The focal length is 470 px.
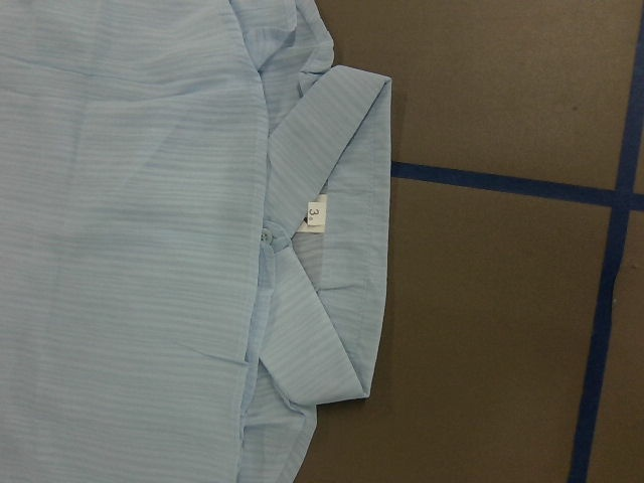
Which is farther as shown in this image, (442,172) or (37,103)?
(37,103)

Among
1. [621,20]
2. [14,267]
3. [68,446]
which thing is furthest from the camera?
[14,267]

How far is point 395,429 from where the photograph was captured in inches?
11.17

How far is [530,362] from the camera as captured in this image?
272mm

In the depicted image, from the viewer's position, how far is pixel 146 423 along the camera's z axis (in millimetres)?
312

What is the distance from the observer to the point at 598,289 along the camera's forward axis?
10.59 inches

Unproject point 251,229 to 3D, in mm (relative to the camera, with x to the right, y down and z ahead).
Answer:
(-48, -7, 308)

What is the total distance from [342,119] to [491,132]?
0.093 meters

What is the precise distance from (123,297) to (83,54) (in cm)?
18.5

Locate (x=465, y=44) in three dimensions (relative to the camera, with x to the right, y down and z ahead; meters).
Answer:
(0.090, -0.124, 0.296)

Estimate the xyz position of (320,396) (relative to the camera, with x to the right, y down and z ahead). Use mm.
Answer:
(-2, 97, 289)

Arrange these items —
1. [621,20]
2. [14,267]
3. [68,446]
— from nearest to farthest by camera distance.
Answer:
[621,20] → [68,446] → [14,267]

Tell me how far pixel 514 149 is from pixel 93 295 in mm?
296

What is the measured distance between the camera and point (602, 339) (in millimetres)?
266

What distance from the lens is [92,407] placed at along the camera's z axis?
316 millimetres

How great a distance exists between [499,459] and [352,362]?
10.1 cm

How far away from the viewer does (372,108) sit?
0.299 metres

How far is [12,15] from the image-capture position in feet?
1.191

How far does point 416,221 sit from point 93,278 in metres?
0.226

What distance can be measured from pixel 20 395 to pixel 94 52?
0.833 ft

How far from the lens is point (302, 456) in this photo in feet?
0.961

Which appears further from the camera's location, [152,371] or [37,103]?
[37,103]

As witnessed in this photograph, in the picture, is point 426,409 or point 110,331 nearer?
point 426,409
